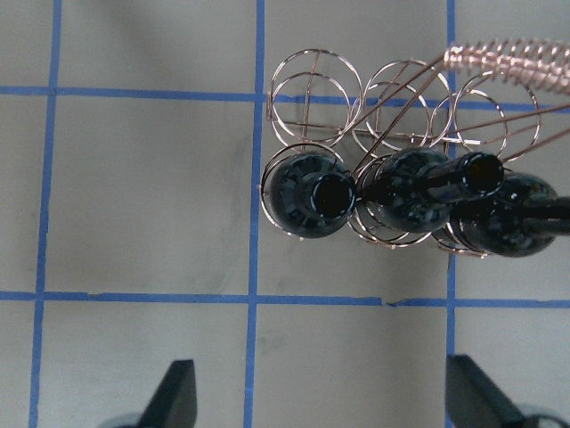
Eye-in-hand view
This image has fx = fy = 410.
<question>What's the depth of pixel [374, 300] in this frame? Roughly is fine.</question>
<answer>19 in.</answer>
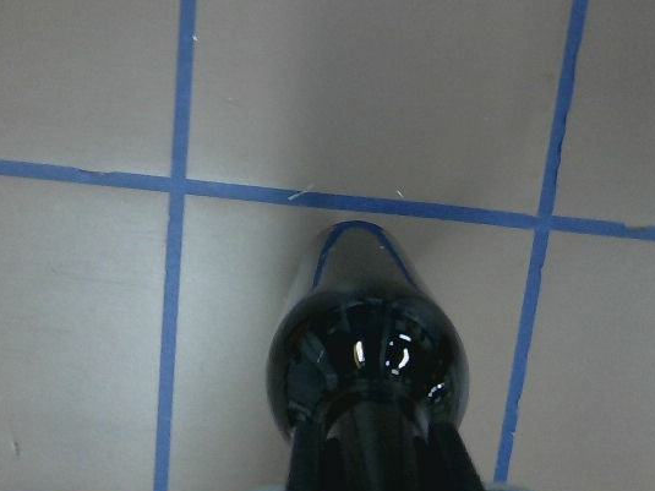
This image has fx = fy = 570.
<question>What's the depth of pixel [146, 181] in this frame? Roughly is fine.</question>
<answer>15 in.</answer>
